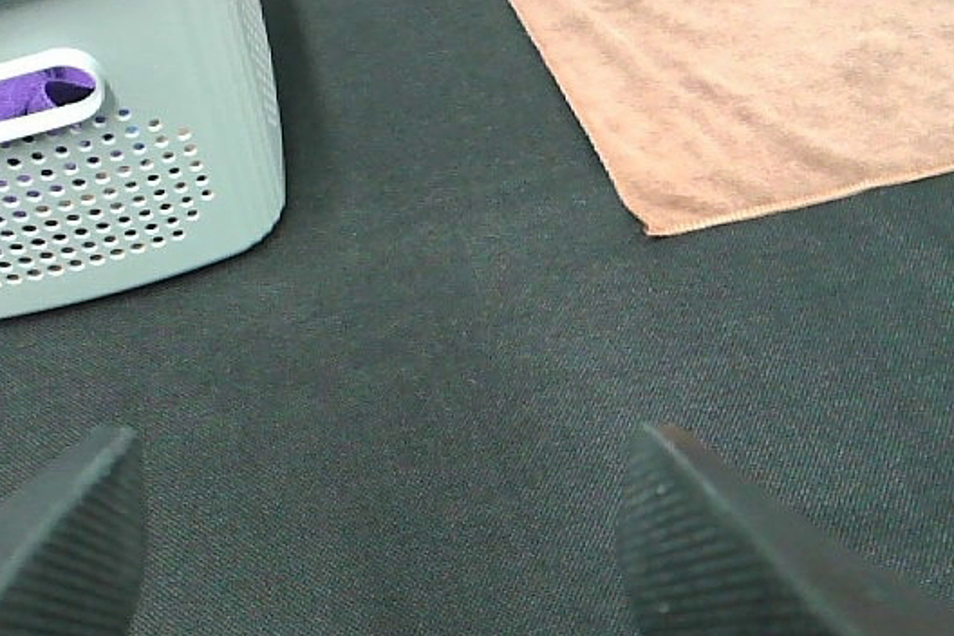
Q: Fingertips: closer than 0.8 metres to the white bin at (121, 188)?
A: yes
